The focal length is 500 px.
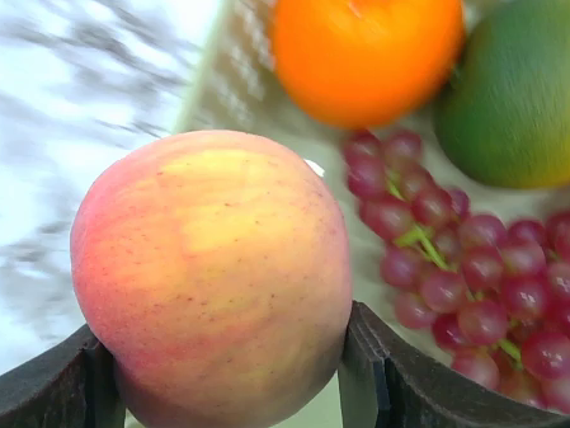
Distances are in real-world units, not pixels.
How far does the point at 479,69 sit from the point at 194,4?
15.3cm

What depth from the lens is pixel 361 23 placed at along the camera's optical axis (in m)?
0.179

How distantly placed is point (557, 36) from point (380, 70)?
0.189ft

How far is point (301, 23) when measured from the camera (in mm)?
188

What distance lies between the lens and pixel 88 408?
89 mm

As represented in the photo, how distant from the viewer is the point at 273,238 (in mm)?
99

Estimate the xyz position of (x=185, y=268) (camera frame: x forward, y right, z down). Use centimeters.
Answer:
(9.4, -1.9, 1.0)

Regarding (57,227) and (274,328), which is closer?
(274,328)

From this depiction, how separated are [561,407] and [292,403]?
0.130 metres

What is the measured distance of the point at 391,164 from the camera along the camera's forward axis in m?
0.223

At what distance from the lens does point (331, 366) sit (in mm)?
116

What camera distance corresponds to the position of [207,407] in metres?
0.102

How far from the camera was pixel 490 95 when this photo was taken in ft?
0.596

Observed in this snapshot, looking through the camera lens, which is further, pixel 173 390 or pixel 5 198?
pixel 5 198

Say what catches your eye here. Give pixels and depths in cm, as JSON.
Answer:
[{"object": "red-peach round fruit", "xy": [213, 278], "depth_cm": 9.4}, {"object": "green fruit", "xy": [537, 88], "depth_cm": 17.4}]

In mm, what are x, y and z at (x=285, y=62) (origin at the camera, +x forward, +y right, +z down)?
(200, 0, -59)

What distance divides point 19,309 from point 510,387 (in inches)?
9.60

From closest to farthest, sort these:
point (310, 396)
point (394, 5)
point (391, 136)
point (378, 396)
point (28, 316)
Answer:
point (378, 396) < point (310, 396) < point (394, 5) < point (391, 136) < point (28, 316)
